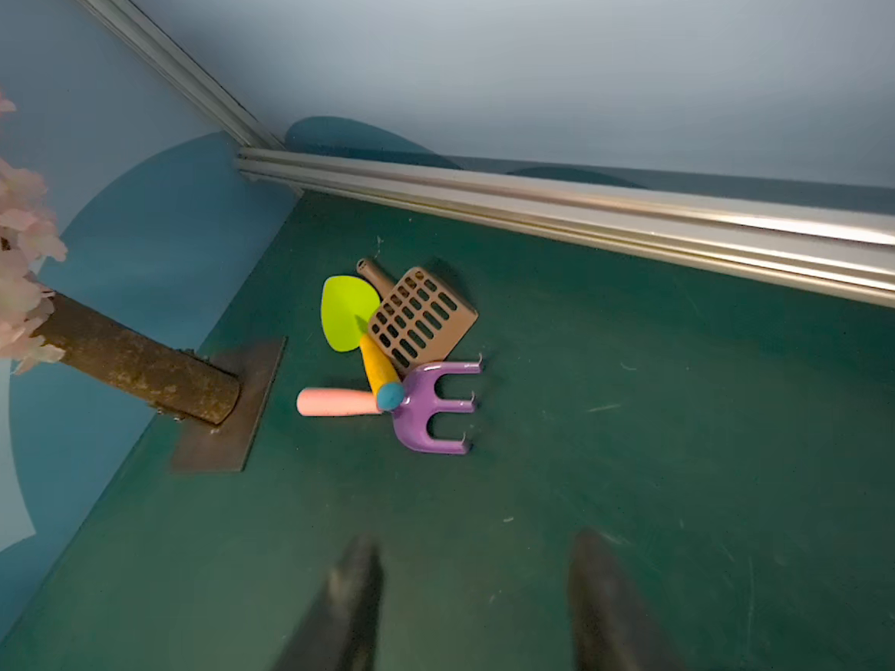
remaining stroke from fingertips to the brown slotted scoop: 36 cm
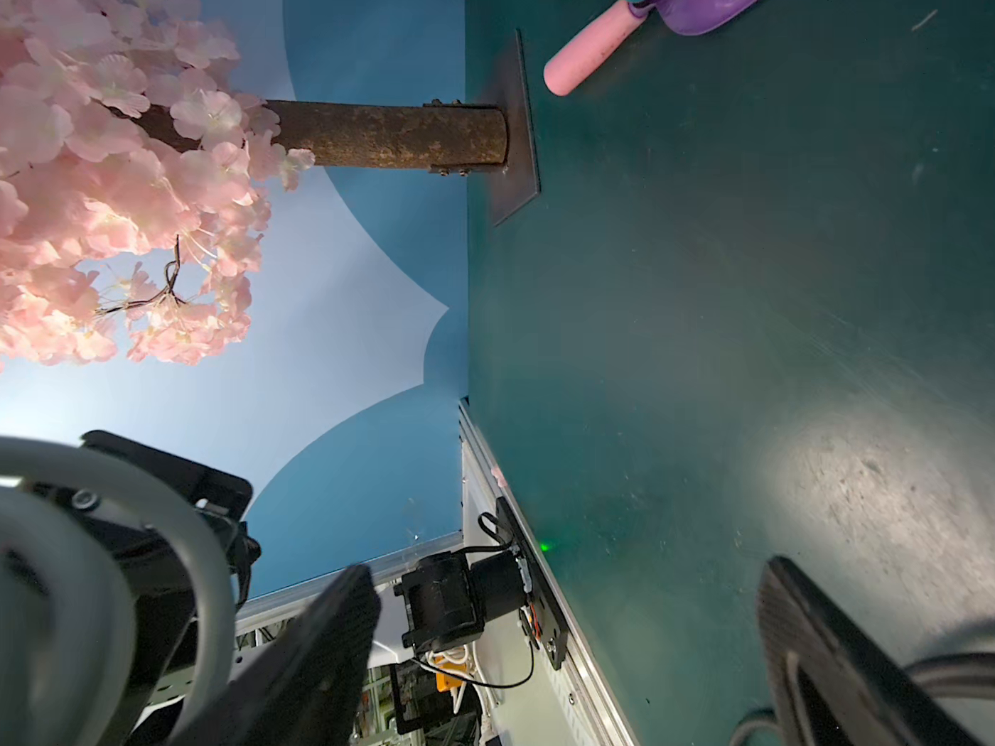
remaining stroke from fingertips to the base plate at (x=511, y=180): 44 cm
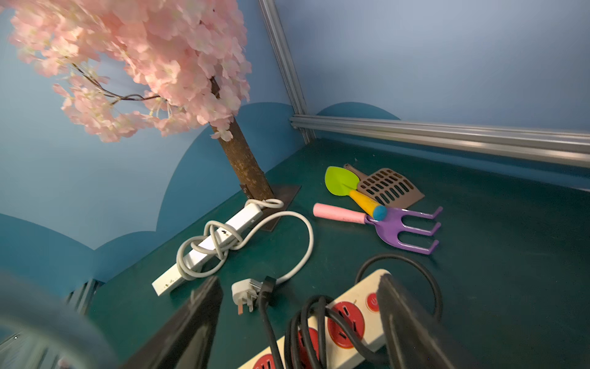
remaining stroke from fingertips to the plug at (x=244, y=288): 14 cm
